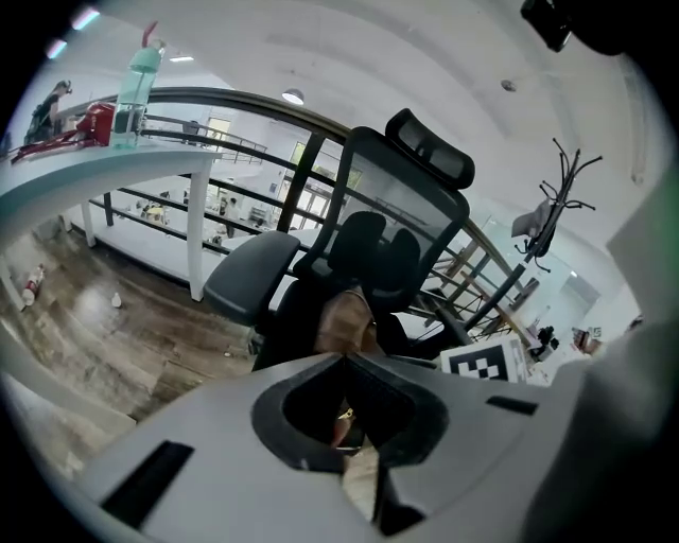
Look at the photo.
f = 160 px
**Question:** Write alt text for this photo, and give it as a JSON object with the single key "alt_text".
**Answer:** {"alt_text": "Fisheye view from a gripper facing a black mesh office chair, with a white table, a railing and a coat stand in a bright indoor space."}

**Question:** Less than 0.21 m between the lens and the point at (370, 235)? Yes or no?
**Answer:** No

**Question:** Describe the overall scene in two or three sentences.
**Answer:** A tilted fisheye view shows a bright indoor space with a black mesh office chair beside a dark railing that overlooks a lower floor. A white table on the left holds a pale green bottle and a red object, and a dark coat stand rises on the right. The grey and black body of a gripper fills the bottom of the view.

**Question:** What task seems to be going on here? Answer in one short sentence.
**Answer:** The gripper seems to be handling a brownish object in front of an office chair, though the exact task is unclear.

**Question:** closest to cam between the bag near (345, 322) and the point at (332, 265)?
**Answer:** The bag near (345, 322)

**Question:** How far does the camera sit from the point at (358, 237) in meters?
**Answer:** Roughly 0.503 m

